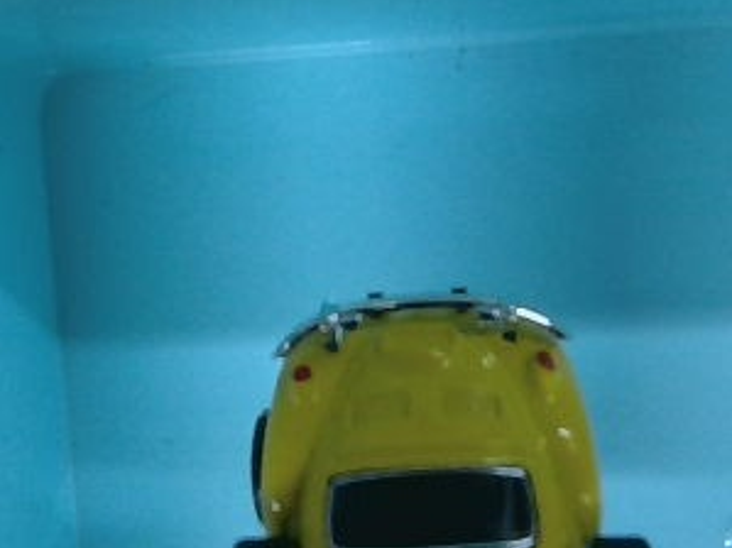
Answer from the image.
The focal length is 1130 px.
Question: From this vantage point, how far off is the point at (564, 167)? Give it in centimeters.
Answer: 24.2 centimeters

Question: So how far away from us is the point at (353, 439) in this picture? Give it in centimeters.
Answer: 15.3 centimeters

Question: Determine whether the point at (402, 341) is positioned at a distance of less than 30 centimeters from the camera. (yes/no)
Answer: yes

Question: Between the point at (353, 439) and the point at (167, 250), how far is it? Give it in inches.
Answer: 4.5 inches

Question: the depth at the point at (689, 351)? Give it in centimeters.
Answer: 24.4 centimeters

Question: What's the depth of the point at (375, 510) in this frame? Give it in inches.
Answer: 5.8 inches

